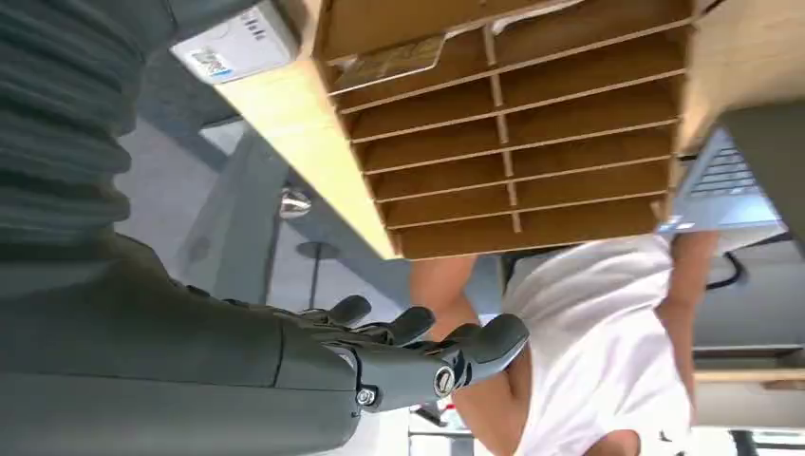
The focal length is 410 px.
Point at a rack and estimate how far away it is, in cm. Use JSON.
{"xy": [513, 142], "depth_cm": 27.0}
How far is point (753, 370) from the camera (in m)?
2.585
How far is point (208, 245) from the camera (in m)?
1.323
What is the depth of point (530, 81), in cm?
25.7
